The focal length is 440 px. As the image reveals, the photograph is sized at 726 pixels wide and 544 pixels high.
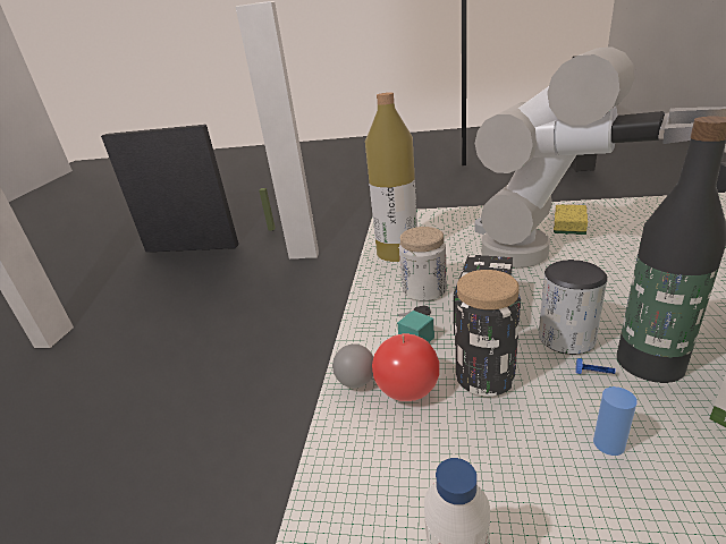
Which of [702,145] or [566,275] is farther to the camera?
[566,275]

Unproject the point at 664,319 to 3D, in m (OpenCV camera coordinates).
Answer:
(0.339, 0.053, 0.496)

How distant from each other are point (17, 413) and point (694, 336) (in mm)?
1922

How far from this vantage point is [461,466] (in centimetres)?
33.2

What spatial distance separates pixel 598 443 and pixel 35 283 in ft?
6.80

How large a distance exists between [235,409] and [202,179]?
1411mm

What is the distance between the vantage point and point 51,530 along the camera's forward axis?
3.681 feet

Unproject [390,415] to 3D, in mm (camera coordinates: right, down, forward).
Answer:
(34, 175, 536)

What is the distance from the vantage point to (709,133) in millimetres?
418

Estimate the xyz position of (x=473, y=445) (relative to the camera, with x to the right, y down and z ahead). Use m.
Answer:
(0.122, 0.192, 0.485)

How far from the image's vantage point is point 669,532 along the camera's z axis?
0.39 metres

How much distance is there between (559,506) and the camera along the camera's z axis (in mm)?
417

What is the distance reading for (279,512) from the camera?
1.10 metres

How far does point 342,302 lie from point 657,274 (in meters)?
1.51

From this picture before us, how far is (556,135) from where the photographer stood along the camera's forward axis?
0.67 meters

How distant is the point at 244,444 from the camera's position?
4.252 feet

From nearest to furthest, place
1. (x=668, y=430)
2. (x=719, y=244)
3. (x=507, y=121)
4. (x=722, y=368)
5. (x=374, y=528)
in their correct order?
(x=374, y=528) < (x=719, y=244) < (x=668, y=430) < (x=722, y=368) < (x=507, y=121)

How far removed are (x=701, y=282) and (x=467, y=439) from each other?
0.982 ft

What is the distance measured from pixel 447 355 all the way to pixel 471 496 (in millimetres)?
309

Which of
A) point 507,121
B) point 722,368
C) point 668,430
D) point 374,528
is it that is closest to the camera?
point 374,528

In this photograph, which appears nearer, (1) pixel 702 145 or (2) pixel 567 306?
(1) pixel 702 145

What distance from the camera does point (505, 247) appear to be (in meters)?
0.81
